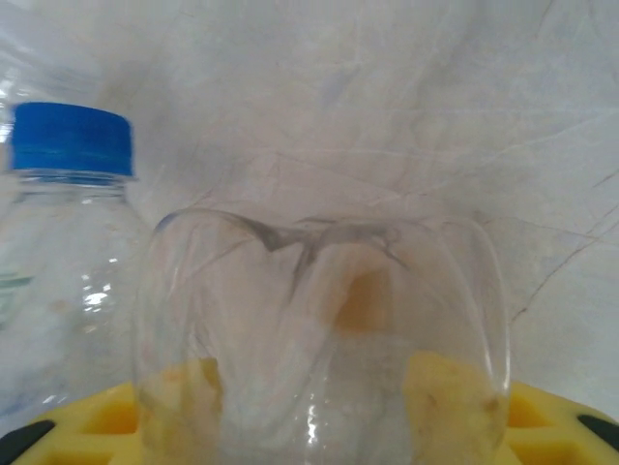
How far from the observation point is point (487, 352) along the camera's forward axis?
9.8 centimetres

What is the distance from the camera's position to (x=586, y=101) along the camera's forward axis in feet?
0.286

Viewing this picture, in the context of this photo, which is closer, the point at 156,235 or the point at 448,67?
the point at 448,67

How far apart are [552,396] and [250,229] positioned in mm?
88

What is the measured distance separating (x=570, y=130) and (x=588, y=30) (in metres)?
0.022

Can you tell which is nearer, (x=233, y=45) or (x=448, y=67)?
(x=448, y=67)

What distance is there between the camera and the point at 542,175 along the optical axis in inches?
3.61

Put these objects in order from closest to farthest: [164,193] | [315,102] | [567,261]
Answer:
1. [567,261]
2. [315,102]
3. [164,193]

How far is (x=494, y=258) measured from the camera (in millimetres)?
97

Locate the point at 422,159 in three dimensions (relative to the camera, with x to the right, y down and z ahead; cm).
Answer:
(3.2, -2.0, 10.2)

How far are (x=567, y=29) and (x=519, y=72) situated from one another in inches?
0.49

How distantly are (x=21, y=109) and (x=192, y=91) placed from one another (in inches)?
1.98

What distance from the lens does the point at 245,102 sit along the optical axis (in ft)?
0.397

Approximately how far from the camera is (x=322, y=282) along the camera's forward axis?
0.362 ft

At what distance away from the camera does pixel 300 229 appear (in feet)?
0.380

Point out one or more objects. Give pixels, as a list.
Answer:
- blue-capped clear bottle (68,193)

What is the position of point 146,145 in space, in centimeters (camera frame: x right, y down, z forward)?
(-5.7, -3.2, 13.7)

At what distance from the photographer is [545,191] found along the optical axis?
92 mm
